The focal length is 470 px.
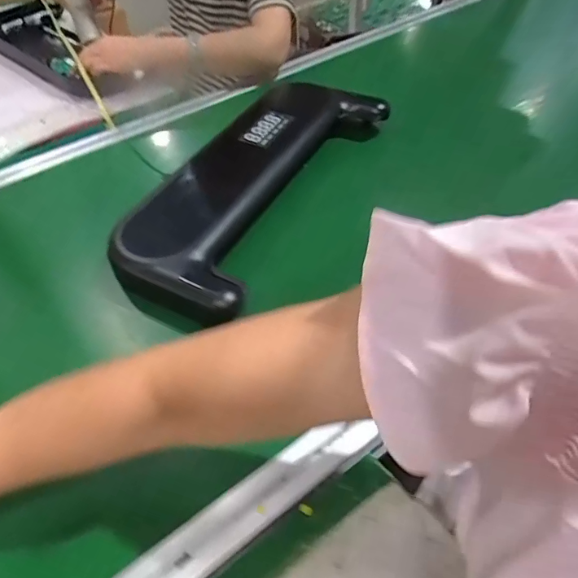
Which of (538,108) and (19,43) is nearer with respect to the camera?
(19,43)

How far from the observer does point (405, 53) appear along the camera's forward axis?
1085mm

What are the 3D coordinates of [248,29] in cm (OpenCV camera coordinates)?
(-7.8, -50.1, 90.4)

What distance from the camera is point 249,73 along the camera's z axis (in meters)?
1.03

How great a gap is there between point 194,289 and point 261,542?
0.847 feet

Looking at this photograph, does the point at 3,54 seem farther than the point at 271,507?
Yes

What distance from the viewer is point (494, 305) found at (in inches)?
7.27

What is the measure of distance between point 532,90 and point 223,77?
36.17 inches

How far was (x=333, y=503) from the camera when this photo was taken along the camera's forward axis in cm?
39.9

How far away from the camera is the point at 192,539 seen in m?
0.39

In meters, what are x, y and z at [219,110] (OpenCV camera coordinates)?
(-0.131, -0.337, 0.881)

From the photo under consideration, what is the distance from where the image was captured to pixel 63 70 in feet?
3.06

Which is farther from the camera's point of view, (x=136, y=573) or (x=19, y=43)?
(x=19, y=43)

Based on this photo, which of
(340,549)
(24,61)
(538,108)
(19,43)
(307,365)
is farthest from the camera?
(538,108)

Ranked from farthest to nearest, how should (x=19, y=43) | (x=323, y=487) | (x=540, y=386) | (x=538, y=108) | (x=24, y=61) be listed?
(x=538, y=108) → (x=19, y=43) → (x=24, y=61) → (x=323, y=487) → (x=540, y=386)

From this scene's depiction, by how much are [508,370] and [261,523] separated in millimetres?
290

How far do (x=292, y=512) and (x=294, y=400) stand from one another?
0.614 feet

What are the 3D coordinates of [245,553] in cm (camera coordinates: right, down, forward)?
(-3.5, 21.5, 37.9)

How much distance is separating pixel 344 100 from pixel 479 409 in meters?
0.66

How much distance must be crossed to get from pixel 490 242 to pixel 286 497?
1.003 feet

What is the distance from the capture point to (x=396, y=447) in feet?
0.73

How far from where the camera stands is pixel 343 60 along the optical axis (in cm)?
104.6

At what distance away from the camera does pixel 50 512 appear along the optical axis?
1.348 ft
